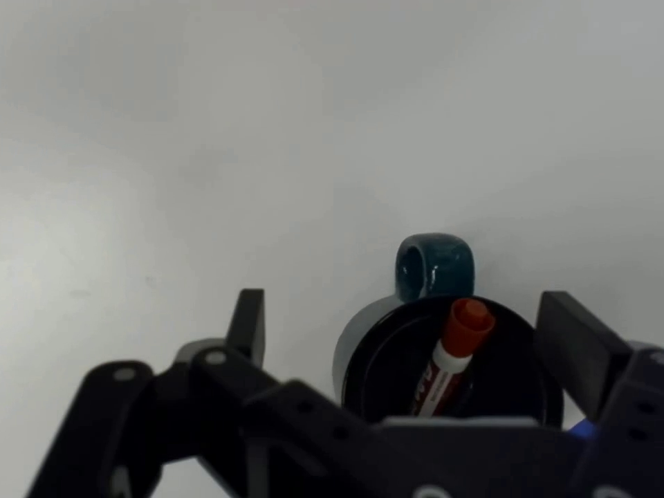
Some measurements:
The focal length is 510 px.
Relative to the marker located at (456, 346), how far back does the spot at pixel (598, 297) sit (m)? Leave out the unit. 0.115
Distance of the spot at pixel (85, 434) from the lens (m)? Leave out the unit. 0.088
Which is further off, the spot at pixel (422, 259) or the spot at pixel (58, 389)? spot at pixel (58, 389)
